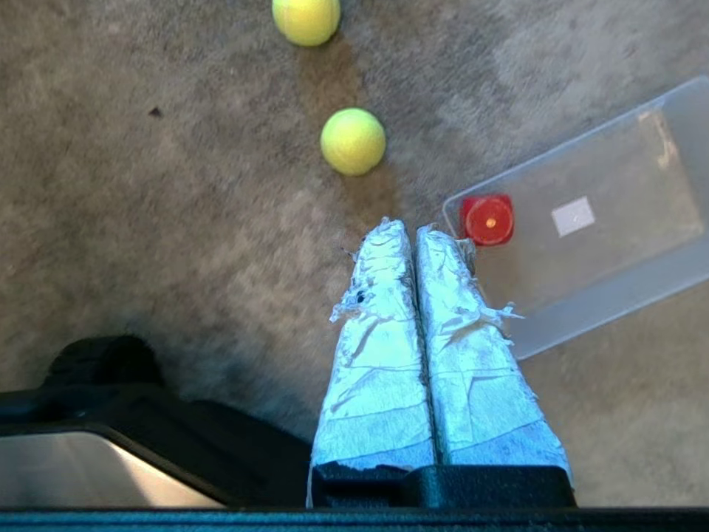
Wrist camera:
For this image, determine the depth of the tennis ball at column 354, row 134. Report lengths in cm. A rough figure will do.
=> approximately 46 centimeters
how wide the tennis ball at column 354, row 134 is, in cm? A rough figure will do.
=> approximately 6 centimeters
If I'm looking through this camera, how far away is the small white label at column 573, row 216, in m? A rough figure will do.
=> approximately 0.52 meters
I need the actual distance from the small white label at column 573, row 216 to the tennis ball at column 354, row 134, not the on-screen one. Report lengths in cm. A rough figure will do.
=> approximately 26 centimeters
